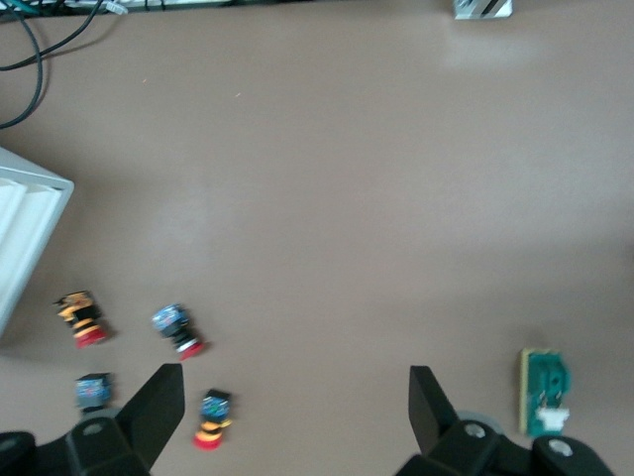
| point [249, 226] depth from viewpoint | 560 millimeters |
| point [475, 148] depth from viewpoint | 557 millimeters |
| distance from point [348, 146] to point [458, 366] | 362 millimeters |
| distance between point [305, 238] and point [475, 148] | 279 millimeters |
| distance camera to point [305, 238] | 560 millimeters |
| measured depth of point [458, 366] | 566 millimeters |
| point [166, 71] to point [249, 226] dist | 254 millimeters |
